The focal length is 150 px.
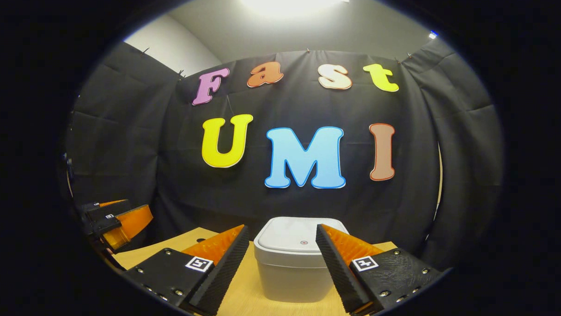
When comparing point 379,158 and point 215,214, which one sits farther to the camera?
point 215,214

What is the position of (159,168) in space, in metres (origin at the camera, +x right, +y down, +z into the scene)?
(-0.842, 0.070, 0.761)

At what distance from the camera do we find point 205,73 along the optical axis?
0.81 metres

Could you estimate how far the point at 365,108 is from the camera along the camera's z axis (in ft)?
1.91

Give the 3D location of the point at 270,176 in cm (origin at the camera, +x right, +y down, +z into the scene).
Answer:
(-4.5, 9.1, 63.4)

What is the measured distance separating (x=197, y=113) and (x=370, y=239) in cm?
128.6

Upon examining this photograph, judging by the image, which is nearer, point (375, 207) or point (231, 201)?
point (375, 207)

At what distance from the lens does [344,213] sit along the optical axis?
575mm

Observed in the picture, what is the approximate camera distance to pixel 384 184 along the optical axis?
1.798 ft

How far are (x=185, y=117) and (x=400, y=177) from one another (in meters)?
1.30

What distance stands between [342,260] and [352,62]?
1.02 metres

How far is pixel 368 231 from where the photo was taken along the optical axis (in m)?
0.54

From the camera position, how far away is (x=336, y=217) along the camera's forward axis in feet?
1.90

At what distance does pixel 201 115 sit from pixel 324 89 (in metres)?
0.72

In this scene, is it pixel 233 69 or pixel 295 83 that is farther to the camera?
pixel 233 69

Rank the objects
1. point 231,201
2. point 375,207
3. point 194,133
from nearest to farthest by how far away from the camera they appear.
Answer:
point 375,207 < point 231,201 < point 194,133

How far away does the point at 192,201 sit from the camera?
2.362 feet

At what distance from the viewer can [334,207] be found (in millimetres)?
580

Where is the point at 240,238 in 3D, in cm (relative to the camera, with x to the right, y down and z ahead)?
(-3.7, 8.3, 11.1)

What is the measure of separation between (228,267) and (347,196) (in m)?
0.61

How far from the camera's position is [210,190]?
2.302 ft

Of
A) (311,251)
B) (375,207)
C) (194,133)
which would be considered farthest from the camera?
(194,133)

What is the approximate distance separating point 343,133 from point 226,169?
0.58 m
